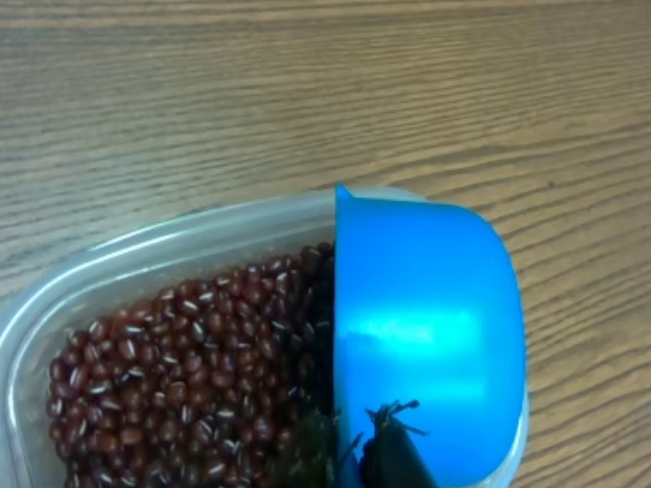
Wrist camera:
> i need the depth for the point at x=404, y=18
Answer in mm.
306
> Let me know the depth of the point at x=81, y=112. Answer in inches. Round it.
9
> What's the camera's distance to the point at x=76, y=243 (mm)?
225
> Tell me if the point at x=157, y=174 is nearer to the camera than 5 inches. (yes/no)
No
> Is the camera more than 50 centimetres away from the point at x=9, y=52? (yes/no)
No
